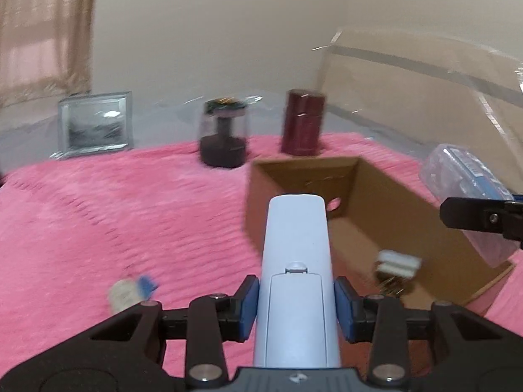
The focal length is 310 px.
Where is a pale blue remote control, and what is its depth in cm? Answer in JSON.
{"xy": [296, 259], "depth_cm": 16.0}
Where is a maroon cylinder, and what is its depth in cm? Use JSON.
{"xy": [302, 121], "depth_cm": 84.4}
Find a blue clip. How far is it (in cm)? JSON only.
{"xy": [148, 286], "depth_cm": 37.4}
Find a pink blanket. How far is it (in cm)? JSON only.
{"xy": [96, 213], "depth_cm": 48.2}
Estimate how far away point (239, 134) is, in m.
0.754
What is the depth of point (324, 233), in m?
0.178
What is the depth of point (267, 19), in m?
1.380
